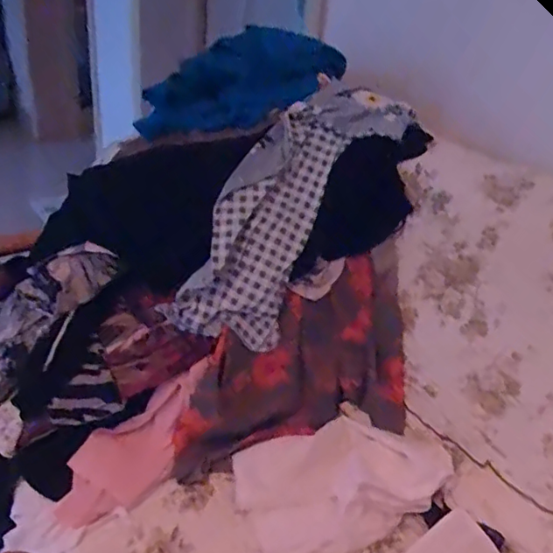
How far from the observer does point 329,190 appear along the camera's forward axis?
2.862 feet

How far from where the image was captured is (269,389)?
2.991 ft

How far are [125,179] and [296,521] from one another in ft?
1.76

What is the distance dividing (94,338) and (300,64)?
1.962ft

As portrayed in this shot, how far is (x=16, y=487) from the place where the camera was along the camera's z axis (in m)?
0.78

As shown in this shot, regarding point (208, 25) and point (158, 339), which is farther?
point (208, 25)

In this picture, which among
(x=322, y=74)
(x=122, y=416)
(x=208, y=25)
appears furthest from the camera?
(x=208, y=25)

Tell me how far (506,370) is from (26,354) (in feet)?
2.17

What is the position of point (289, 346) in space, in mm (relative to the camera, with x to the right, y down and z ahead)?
(21, 113, 904)

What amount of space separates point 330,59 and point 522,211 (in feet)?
1.53

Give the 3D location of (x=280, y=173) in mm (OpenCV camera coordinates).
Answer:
(6, -158, 858)

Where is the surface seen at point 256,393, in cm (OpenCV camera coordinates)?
(-3.2, 18.9, 90.5)

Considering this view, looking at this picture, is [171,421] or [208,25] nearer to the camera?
[171,421]

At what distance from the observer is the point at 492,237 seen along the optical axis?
790 mm

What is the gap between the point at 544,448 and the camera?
2.405ft

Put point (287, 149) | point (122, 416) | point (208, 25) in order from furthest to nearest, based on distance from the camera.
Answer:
point (208, 25) > point (287, 149) > point (122, 416)

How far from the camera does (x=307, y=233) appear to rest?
2.833 ft

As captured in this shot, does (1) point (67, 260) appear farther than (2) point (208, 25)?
No

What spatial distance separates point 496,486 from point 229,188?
0.56 metres

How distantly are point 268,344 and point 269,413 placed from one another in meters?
0.14

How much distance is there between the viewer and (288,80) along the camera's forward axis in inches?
40.09

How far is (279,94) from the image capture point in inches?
40.46

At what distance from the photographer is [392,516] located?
2.537 feet
